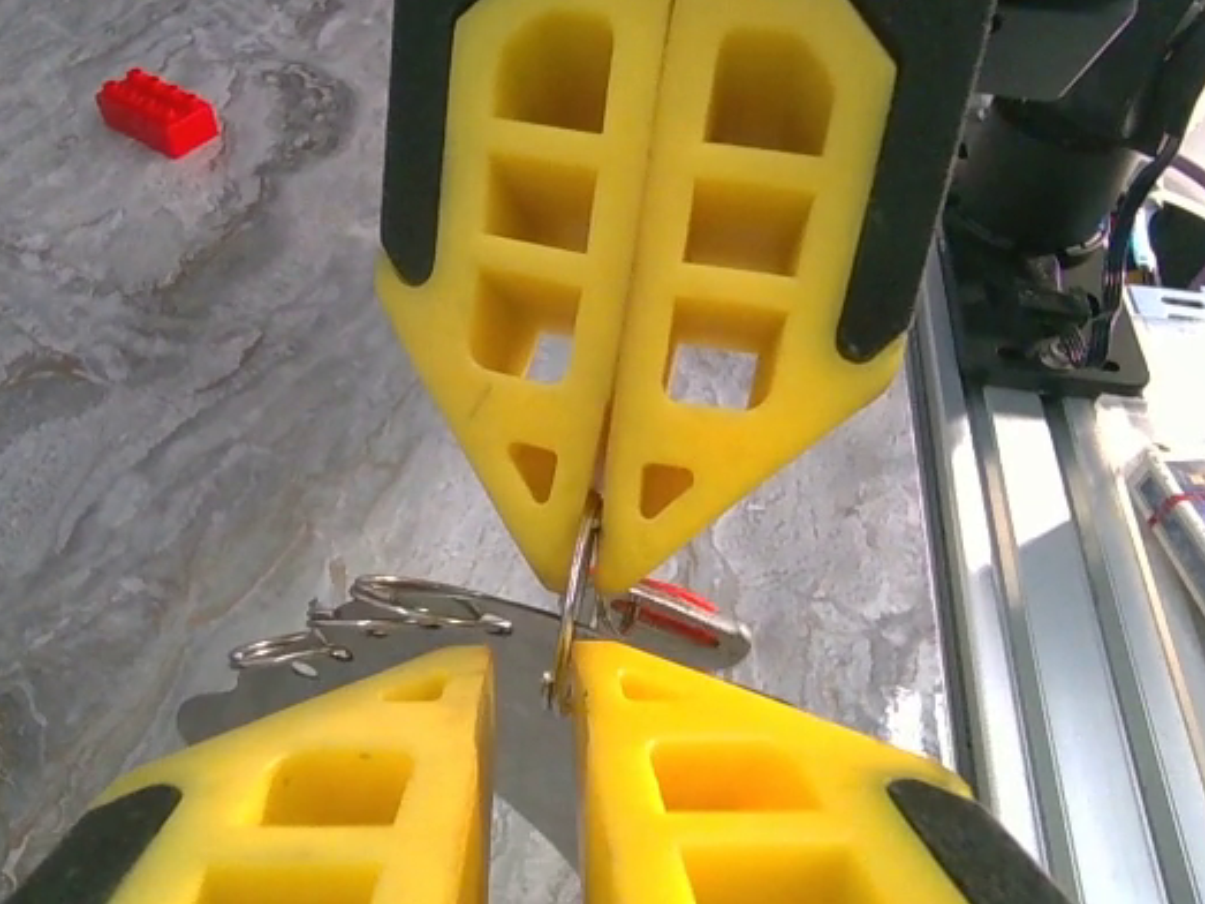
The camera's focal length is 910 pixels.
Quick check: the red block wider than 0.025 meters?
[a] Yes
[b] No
[a]

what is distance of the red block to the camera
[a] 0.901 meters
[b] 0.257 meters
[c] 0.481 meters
[c]

